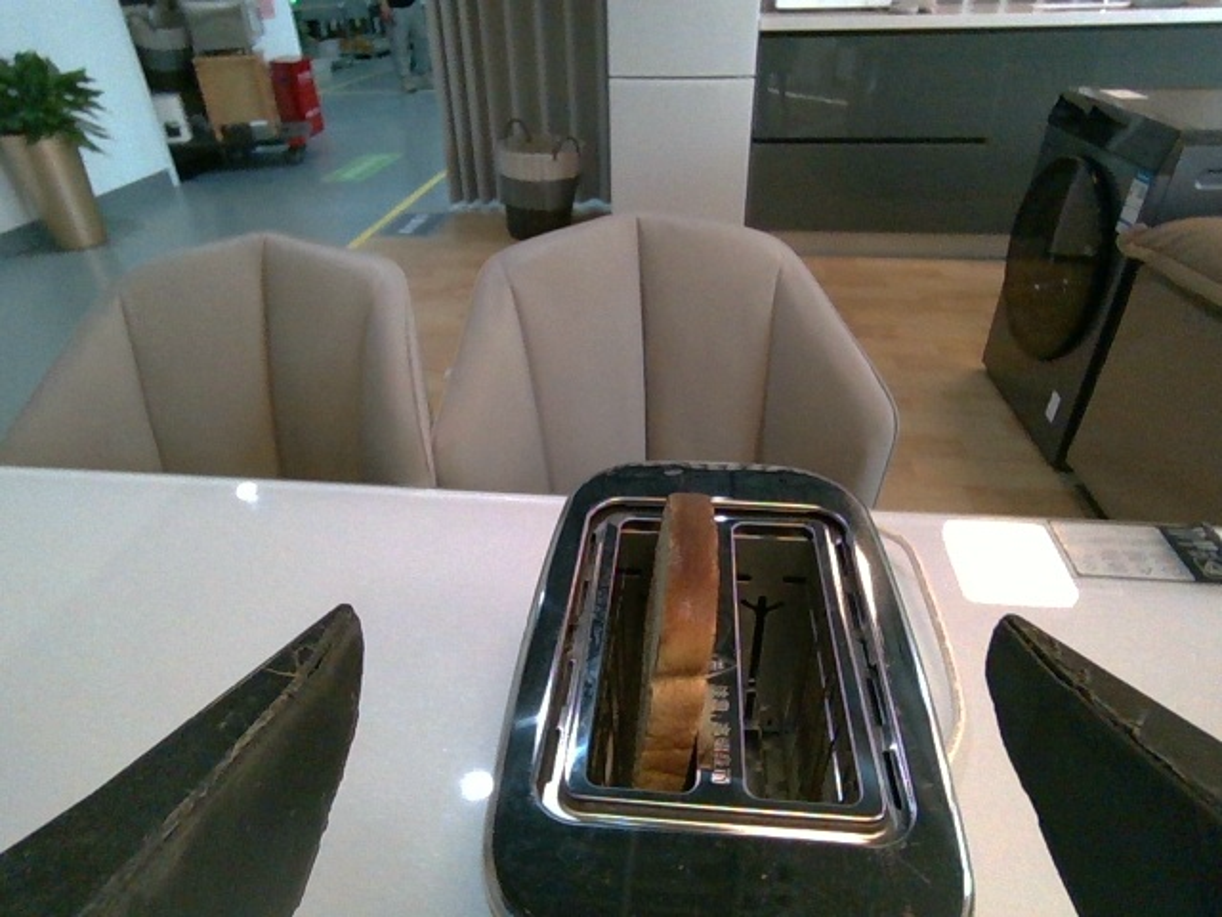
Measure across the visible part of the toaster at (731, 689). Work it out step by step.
Actual span ~ 15.5 cm
Opposite edges: (511, 688), (926, 691)
Span in pixels = sqrt((926 - 511)**2 + (691 - 688)**2) = 415 px
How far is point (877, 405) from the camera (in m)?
0.82
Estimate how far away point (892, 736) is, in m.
0.27
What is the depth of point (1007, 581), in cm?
61.1
